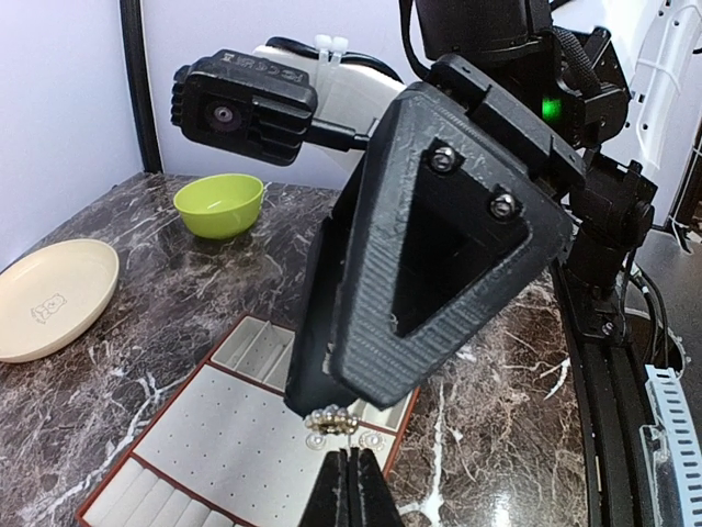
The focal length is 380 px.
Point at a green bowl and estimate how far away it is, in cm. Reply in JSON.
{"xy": [223, 213], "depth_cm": 39.9}
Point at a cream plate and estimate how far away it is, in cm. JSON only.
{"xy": [59, 288], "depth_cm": 35.3}
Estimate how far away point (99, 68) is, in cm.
51.9
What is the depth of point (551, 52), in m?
0.118
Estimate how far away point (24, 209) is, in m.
0.441
